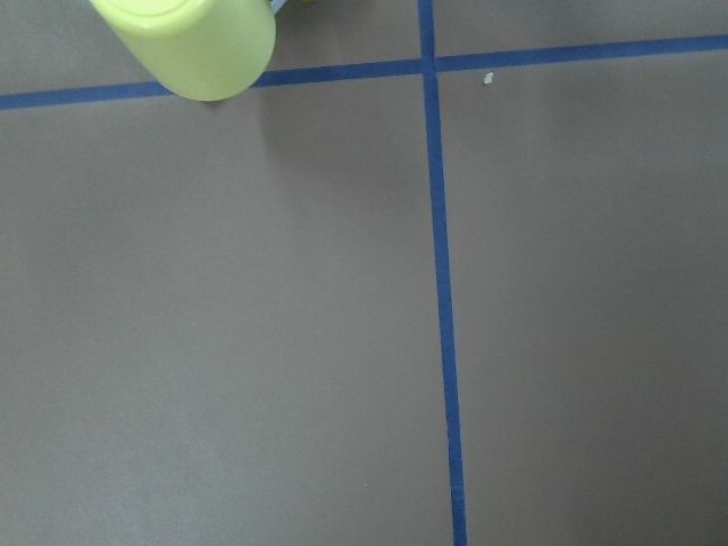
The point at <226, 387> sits 39.0cm from the camera.
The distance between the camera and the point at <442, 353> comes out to 38.4cm.
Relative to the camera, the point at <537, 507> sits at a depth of 39.4cm.
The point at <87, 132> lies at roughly 37.1cm from the camera.
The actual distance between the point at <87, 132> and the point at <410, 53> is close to 23.0cm.
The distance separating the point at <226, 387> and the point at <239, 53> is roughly 23.6cm.
